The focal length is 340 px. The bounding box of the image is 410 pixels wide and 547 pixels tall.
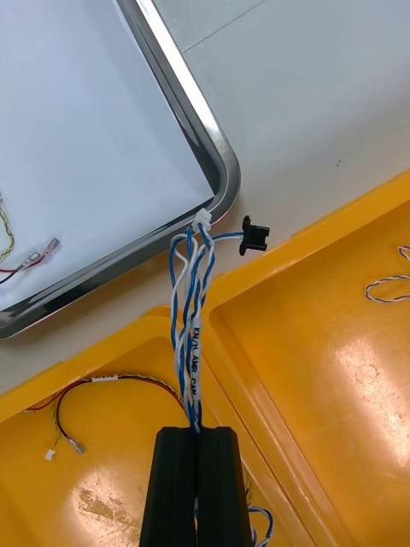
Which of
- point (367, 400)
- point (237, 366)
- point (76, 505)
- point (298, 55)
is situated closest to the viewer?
point (237, 366)

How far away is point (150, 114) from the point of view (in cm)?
27.2

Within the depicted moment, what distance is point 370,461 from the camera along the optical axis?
0.993 feet

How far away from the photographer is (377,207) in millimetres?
214

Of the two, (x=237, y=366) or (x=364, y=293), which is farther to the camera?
(x=364, y=293)

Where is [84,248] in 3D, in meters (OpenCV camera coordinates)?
(-0.096, -0.021, 0.286)

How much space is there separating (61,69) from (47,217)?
120 millimetres

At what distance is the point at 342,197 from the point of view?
0.279m

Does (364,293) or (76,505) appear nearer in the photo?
(364,293)

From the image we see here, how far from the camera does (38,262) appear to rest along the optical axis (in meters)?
0.289

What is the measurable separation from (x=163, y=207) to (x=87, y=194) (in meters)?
0.065

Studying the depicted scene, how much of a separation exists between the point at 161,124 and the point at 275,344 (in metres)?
0.207

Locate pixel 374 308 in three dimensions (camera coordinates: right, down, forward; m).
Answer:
(0.151, 0.030, 0.285)

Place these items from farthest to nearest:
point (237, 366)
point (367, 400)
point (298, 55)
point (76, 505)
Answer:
point (76, 505)
point (367, 400)
point (298, 55)
point (237, 366)

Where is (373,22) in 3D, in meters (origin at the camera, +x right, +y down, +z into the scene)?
(0.137, -0.196, 0.261)

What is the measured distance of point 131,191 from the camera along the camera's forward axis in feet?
0.914

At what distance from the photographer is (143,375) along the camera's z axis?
0.985 ft

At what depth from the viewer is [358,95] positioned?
26.8 cm

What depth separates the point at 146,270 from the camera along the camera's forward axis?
11.50 inches

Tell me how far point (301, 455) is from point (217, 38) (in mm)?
359

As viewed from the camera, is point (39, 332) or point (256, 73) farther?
point (39, 332)

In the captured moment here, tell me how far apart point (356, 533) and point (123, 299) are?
308 mm

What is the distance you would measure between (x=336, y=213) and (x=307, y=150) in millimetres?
85
